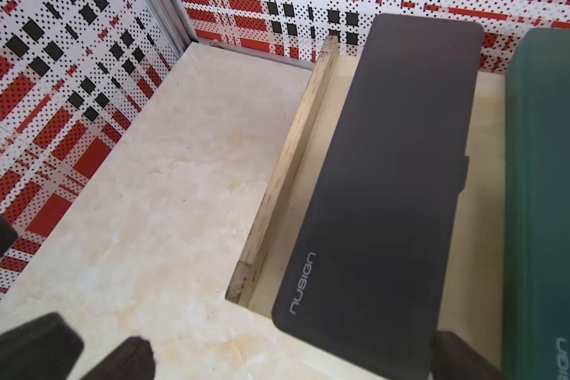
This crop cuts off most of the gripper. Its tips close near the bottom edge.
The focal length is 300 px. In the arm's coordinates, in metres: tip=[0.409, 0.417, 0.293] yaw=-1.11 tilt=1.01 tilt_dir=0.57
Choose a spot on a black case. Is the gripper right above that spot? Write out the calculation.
Black case: at (362, 285)
Going straight down, the gripper lands at: (330, 372)
Error right in the picture: about 0.028 m
Error up in the picture: about 0.030 m
Picture right, in the arm's axes = (cos(yaw), sin(yaw)) = (cos(-1.11), sin(-1.11)) = (0.445, -0.896)
Picture up, in the arm's axes = (-sin(yaw), cos(yaw)) = (0.896, 0.445)
Move = error right * picture right + error up * picture up = 0.028 * (0.445, -0.896) + 0.030 * (0.896, 0.445) = (0.039, -0.012) m
New position = tip + move = (0.409, 0.417) + (0.039, -0.012) = (0.448, 0.405) m
Distance to move = sqrt(0.039^2 + (-0.012)^2) = 0.041 m
Lined up (within 0.02 m)? 0.041 >= 0.02, so no
